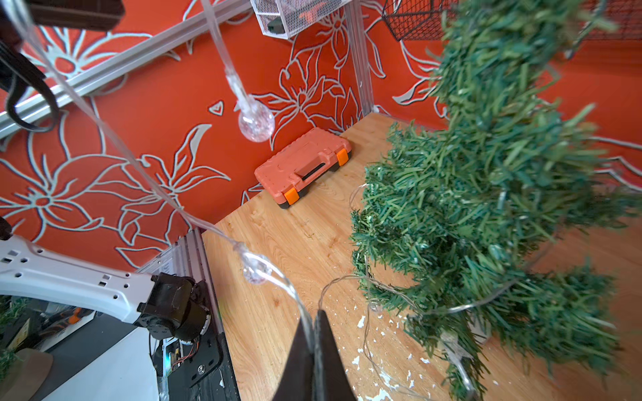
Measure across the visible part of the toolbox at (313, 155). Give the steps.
Actual span: about 26.6 cm
Opposite edges: (268, 191), (339, 136)
Span in pixels = sqrt((339 - 268)^2 + (191 - 136)^2) = 90 px
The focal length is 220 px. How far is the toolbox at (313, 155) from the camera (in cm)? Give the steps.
Depth = focal length * actual span / span in pixels = 220 * 26.6 / 90 = 65.0 cm
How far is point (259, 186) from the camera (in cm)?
78.4
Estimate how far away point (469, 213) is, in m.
0.158
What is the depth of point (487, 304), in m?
0.154
